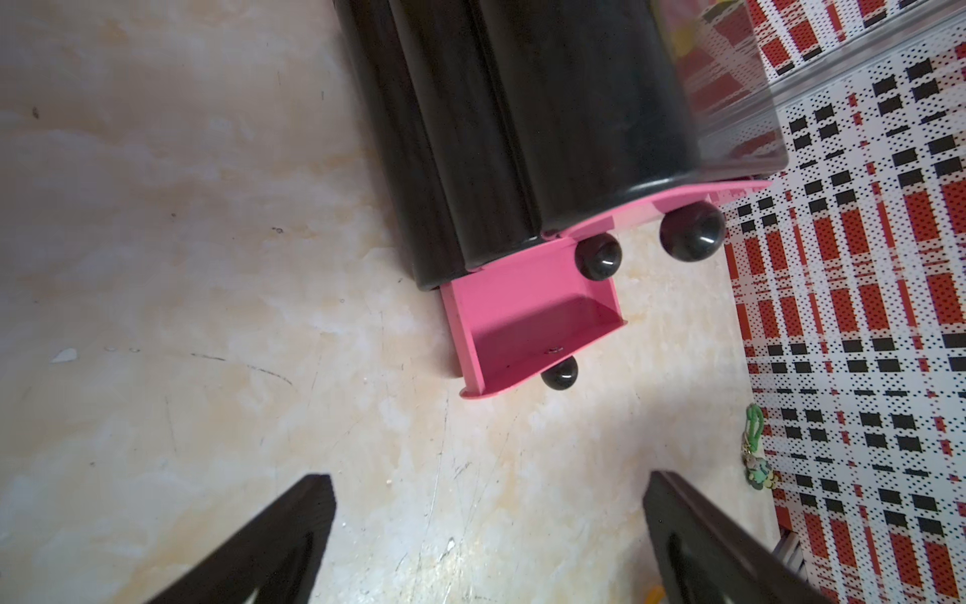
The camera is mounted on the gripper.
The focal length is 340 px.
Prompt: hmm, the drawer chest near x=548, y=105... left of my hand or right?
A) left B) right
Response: B

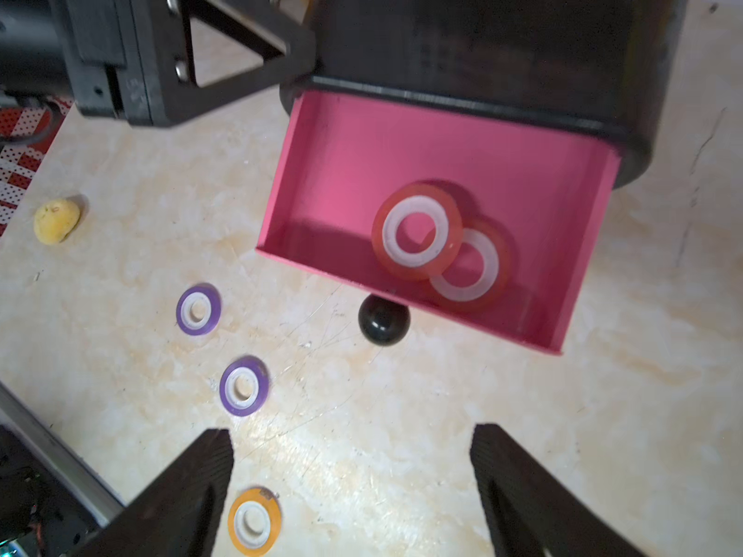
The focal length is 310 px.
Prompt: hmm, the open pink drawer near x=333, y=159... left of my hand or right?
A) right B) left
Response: B

